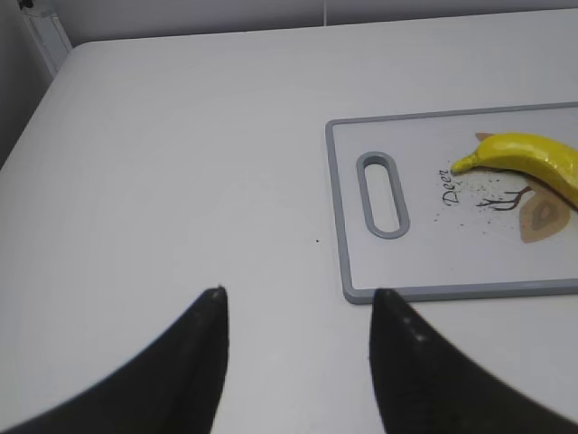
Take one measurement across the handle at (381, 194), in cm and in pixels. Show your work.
True size ≈ 4.0 cm
Edge pixels: (361, 200), (401, 190)
Apparent size = √((401 − 361)² + (200 − 190)²) = 41 px
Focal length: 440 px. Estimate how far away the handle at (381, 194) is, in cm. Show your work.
Distance from the camera = focal length × true size ÷ apparent size = 440 × 4.0 ÷ 41 = 42.9 cm
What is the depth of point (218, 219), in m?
0.442
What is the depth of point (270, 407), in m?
0.325
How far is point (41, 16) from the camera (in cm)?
64.3
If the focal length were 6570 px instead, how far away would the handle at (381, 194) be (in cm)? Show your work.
Distance from the camera = focal length × true size ÷ apparent size = 6570 × 4.0 ÷ 41 = 641.0 cm
